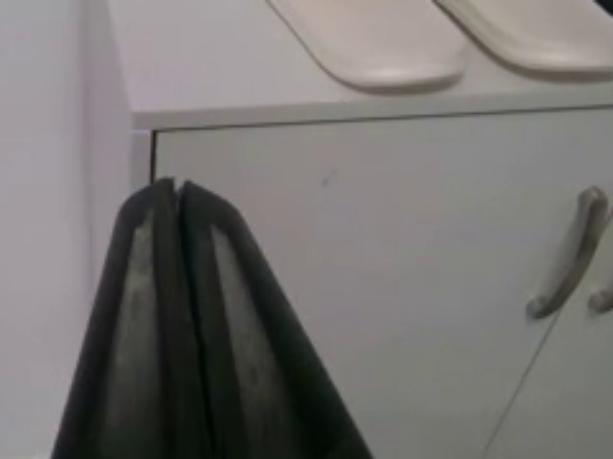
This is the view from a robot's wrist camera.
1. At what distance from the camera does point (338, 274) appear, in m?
0.440
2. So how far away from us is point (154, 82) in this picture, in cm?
35.2
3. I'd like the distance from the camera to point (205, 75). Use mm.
364
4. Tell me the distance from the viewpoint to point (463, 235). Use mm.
450
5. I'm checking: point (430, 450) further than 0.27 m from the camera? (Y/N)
Y
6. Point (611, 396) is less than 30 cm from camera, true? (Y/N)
N
